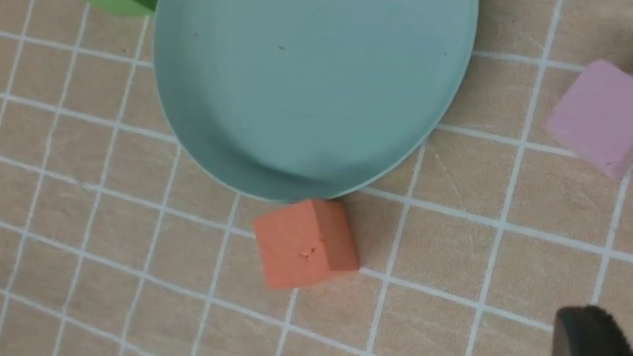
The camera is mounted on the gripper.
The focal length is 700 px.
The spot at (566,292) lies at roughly 0.306 metres from the camera.
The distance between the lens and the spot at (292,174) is 0.375 metres.
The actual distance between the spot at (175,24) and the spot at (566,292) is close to 0.256 metres.
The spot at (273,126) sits 0.386 metres from the camera.
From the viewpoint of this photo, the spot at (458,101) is 0.342 metres away.
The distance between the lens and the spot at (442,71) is 0.344 metres.
